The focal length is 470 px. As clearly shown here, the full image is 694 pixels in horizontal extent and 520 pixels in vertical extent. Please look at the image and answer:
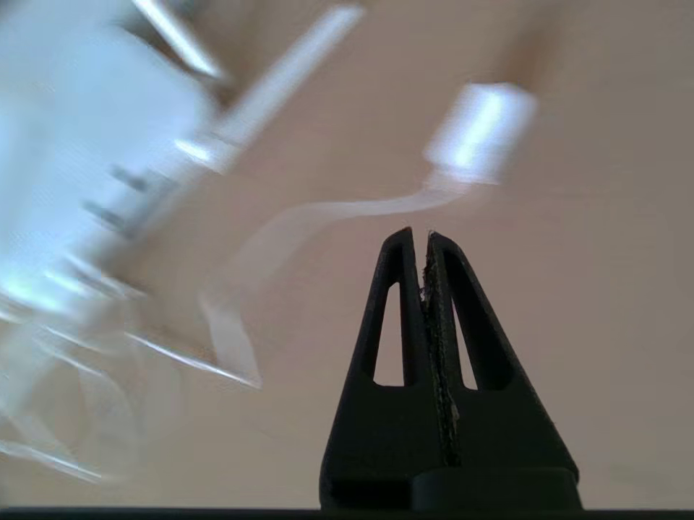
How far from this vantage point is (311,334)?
34.5 centimetres

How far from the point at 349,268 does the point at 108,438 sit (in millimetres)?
214

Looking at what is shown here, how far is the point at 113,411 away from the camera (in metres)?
0.354

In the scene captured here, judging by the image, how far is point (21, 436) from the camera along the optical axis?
0.362m

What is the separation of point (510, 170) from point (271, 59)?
240 millimetres

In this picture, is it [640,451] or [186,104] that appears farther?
[186,104]

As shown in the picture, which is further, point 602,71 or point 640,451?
point 602,71

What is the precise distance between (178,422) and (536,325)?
0.262 meters

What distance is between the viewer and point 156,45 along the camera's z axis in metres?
0.399

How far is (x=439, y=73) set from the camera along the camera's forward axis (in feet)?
1.327

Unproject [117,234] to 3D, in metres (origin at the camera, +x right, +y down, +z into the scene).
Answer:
(-0.176, -0.020, 0.374)

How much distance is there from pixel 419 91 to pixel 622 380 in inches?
10.87

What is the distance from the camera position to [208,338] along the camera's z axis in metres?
0.358

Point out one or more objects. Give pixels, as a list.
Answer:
- blurred adapter (480, 131)

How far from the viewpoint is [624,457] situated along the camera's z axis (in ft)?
0.931

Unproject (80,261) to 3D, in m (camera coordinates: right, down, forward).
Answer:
(-0.197, 0.001, 0.362)

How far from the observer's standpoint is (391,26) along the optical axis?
430mm
